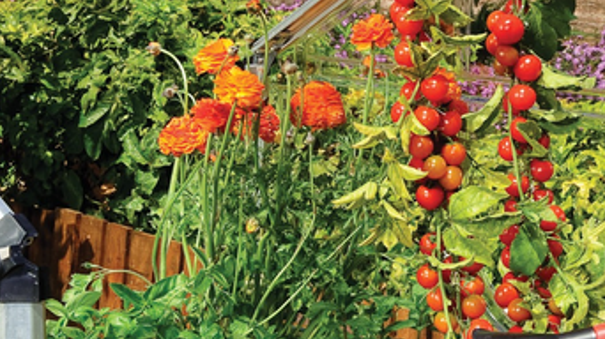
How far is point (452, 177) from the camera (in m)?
2.139
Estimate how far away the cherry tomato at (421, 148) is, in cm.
211.1
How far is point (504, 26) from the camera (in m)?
2.146
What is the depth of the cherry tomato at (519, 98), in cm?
213.5
